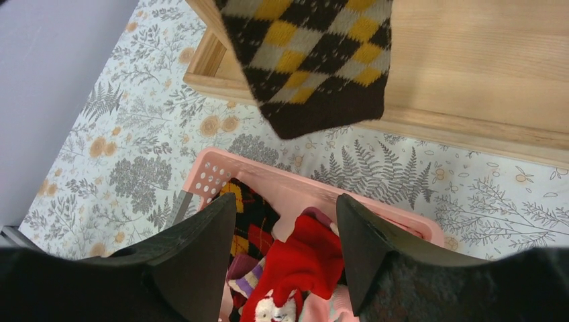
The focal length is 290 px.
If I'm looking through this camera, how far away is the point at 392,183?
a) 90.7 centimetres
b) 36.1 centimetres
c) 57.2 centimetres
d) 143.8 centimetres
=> b)
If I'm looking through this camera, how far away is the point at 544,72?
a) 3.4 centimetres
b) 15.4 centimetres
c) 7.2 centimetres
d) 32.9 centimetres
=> d)
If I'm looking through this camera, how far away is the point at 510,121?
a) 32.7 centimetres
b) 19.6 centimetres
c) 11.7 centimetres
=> a)
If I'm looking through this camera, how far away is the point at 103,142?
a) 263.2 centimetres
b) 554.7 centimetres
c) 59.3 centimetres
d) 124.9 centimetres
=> c)
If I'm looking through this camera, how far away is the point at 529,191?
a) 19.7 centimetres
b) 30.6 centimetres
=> b)
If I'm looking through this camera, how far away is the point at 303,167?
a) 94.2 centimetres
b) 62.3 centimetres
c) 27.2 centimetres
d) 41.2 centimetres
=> d)
